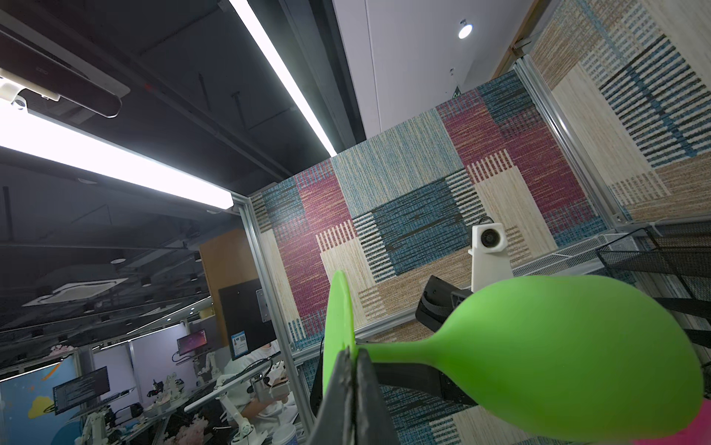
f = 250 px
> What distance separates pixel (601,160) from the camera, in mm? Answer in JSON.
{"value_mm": 685}
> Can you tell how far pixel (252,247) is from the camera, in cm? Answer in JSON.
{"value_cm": 84.1}
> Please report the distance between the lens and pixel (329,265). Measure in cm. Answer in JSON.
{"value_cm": 82.3}
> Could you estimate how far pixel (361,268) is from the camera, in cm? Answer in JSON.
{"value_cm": 80.6}
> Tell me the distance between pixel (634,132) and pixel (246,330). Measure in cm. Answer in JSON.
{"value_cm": 120.2}
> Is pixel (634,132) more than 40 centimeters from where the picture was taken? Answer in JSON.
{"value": true}
